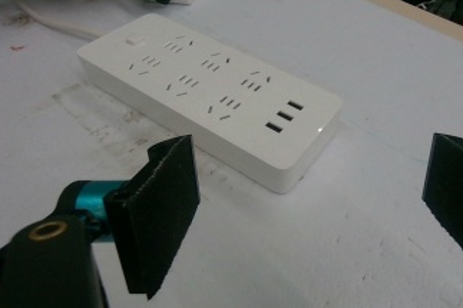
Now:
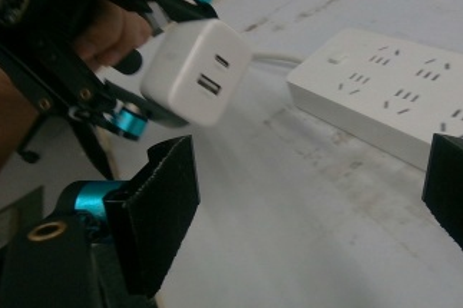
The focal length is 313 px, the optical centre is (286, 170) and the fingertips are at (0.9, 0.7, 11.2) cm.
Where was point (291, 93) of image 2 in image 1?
[85, 69]
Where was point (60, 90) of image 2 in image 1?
out of view
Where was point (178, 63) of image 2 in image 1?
out of view
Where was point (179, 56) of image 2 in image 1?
out of view
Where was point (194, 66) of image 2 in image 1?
out of view
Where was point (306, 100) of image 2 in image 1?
[99, 77]
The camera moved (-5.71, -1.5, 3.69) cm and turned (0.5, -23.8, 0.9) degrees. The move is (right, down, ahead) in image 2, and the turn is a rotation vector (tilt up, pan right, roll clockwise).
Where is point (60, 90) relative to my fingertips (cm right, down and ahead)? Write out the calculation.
In image 1: out of view, so can't triangulate
Estimated depth ≈ 15.9 cm
Right of the camera = (x - centre x) · depth / focal length = (60 - 286) · 15.9 / 313 = -11.5 cm
Down from the camera = (y - centre y) · depth / focal length = (90 - 170) · 15.9 / 313 = -4.1 cm
From the fingertips = (right, down, depth) - fingertips = (-11.5, -4.1, 15.9) - (0.9, 0.7, 11.2) = (-12.4, -4.8, 4.7) cm
Between the fingers? no
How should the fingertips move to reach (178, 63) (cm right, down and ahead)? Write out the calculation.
In image 1: out of view, so can't triangulate
Estimated depth ≈ 14.7 cm
Right of the camera = (x - centre x) · depth / focal length = (178 - 286) · 14.7 / 313 = -5.1 cm
Down from the camera = (y - centre y) · depth / focal length = (63 - 170) · 14.7 / 313 = -5.0 cm
From the fingertips = (right, down, depth) - fingertips = (-5.1, -5.0, 14.7) - (0.9, 0.7, 11.2) = (-6.0, -5.7, 3.5) cm
Between the fingers? no
